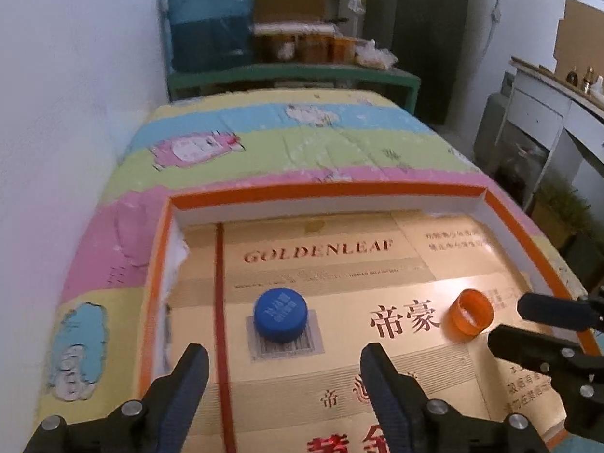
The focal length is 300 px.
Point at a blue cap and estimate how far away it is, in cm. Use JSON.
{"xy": [280, 314], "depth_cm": 15.6}
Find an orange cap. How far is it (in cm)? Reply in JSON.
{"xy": [471, 312], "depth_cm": 17.1}
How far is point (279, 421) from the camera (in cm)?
13.4
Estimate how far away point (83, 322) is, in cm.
16.8
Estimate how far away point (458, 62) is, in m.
1.445
